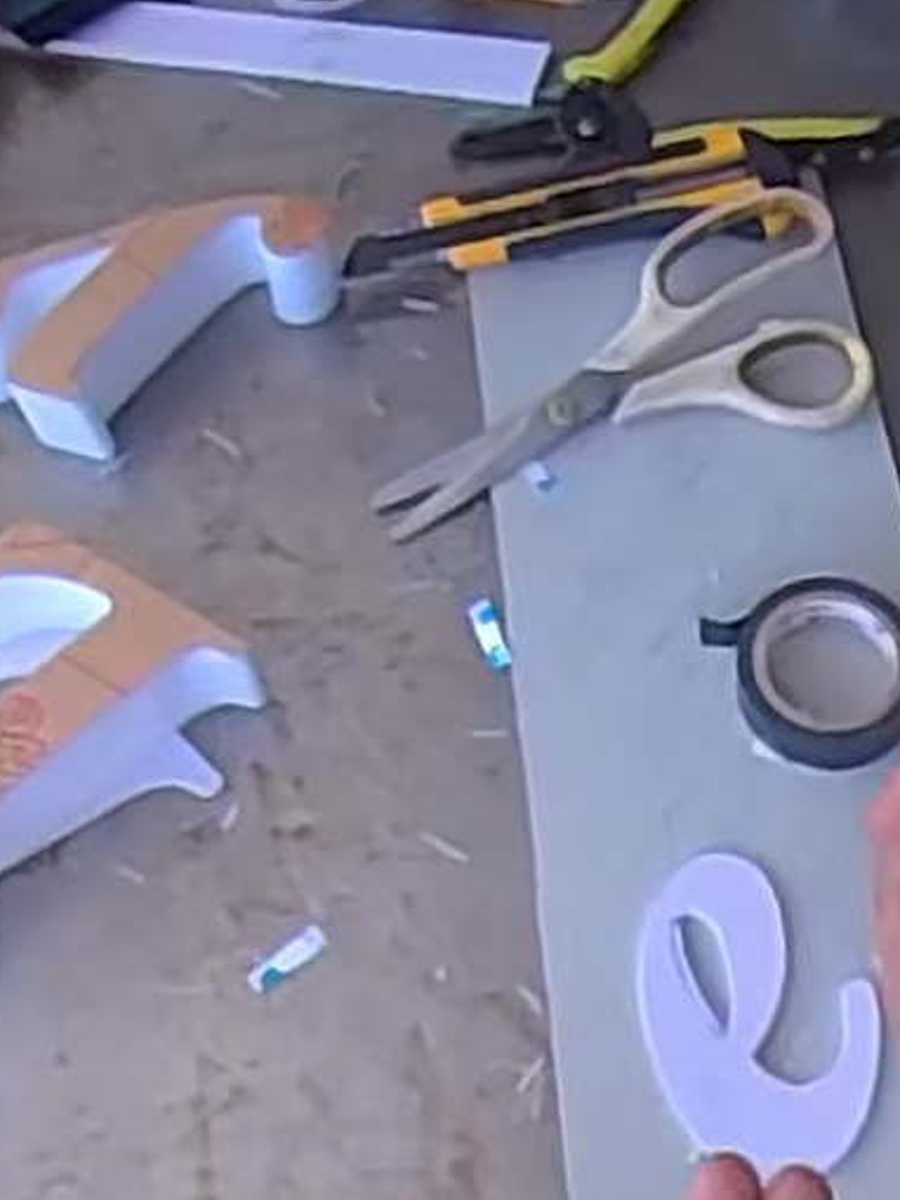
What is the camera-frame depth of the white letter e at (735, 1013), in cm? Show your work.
Edges: (757, 863), (759, 1171)
True size across the view ≈ 8.9 cm
Size in the image = sqrt((759 - 757)^2 + (1171 - 863)^2) = 308 px
Focal length ≈ 1850 px
Distance = focal length * true size / size in the image = 1850 * 8.9 / 308 = 53.5 cm
